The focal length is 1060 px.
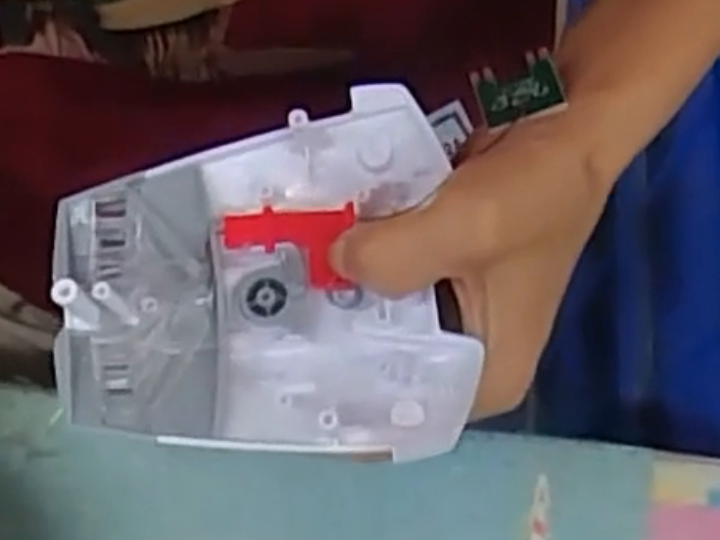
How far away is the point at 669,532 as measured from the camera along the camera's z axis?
327mm

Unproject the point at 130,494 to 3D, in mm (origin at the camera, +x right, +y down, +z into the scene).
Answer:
(-71, 69, 332)

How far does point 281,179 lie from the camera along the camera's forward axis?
0.996 feet

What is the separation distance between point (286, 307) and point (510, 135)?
7.9 centimetres

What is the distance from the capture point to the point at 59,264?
0.293 metres

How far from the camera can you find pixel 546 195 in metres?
0.282

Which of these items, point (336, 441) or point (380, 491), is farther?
point (380, 491)

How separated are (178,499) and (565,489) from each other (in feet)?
0.395

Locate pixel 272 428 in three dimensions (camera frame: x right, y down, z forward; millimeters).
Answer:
(-23, 42, 281)

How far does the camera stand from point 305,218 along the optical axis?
29.8cm

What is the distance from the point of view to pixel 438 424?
10.75 inches

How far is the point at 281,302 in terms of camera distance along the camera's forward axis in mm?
298

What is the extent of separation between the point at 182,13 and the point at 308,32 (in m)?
0.043

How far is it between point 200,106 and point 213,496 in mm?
163

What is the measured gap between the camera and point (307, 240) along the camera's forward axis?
29.6 centimetres

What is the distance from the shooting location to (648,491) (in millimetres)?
330

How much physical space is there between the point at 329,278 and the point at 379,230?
0.087ft

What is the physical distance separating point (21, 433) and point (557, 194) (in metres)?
0.183

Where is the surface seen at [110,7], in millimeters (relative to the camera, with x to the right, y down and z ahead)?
(-73, -78, 318)

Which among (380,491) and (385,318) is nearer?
(385,318)
